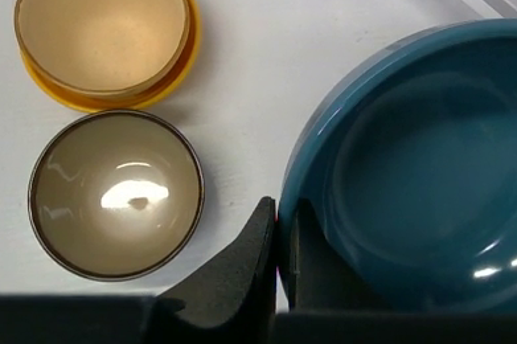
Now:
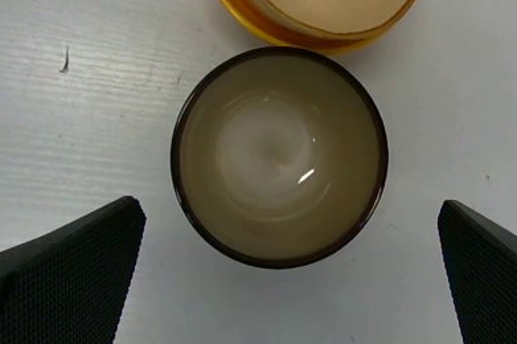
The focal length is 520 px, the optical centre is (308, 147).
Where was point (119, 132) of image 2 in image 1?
[20, 217]
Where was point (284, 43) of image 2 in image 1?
[104, 109]
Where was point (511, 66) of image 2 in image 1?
[330, 71]
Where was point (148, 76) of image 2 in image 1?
[33, 168]
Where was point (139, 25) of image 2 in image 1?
[18, 134]
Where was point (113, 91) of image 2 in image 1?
[9, 188]
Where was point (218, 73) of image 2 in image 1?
[52, 145]
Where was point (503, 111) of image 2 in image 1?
hidden
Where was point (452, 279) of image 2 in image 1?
on the gripper
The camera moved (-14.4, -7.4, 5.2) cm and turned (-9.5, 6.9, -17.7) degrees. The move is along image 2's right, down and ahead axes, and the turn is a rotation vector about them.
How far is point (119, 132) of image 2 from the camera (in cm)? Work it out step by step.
Same point in image 1: (20, 217)
Lens distortion: small
With the camera's turn undone = (20, 217) rotated by (9.5, -6.9, 17.7) degrees = (-64, 25)
Disparity in x = -64 − 119 = -183 px
Pixels from centre = -64 − 308 = -372 px
Depth = (focal length × move right − pixels from centre × move ahead) / disparity = (520 × (-14.4) − (-372) × 5.2) / (-183) = (-7488 − (-1934.4)) / (-183) = -5553.6 / (-183) = 30.3 cm
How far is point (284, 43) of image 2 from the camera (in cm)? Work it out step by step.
Same point in image 1: (104, 109)
Lens distortion: small
With the camera's turn undone = (104, 109) rotated by (9.5, -6.9, 17.7) degrees = (57, -60)
Disparity in x = 57 − 284 = -227 px
Pixels from centre = 57 − 308 = -251 px
Depth = (focal length × move right − pixels from centre × move ahead) / disparity = (520 × (-14.4) − (-251) × 5.2) / (-227) = (-7488 − (-1305.2)) / (-227) = -6182.8 / (-227) = 27.2 cm
